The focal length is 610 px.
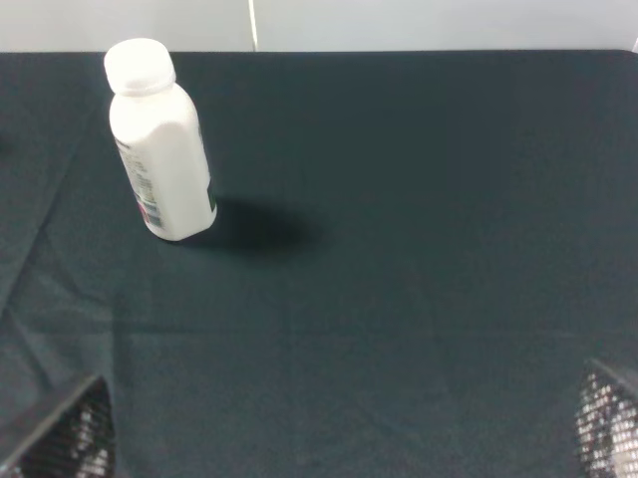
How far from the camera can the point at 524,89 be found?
24.64 inches

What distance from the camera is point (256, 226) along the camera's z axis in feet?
1.625

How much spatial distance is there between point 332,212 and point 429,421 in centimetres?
19.3

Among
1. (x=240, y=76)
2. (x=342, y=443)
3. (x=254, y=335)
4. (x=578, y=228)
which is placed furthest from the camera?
(x=240, y=76)

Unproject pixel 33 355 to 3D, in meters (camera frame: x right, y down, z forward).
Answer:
(-0.194, 0.077, 0.414)

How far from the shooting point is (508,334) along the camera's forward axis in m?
0.426

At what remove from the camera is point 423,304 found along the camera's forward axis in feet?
1.453

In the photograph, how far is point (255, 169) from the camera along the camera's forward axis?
0.542 m

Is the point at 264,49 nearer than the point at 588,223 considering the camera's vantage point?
No

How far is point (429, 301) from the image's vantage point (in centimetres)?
44.5

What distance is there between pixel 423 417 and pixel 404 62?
410mm

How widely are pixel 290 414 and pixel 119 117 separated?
224 millimetres

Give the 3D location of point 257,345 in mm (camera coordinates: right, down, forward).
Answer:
(-44, 72, 420)

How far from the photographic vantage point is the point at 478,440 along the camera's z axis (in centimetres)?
37.6

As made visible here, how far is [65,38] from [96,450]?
2.221ft

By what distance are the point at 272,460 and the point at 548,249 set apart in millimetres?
267

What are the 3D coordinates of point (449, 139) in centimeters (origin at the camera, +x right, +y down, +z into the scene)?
(12.0, -9.4, 57.1)

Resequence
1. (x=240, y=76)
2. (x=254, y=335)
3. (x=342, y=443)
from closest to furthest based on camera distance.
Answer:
1. (x=342, y=443)
2. (x=254, y=335)
3. (x=240, y=76)

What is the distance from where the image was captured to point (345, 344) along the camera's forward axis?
1.381 feet

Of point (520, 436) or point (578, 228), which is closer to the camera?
point (520, 436)

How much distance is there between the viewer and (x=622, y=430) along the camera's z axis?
4.44 inches

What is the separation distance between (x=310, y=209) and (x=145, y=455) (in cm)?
23.0

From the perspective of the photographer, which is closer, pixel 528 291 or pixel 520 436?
pixel 520 436
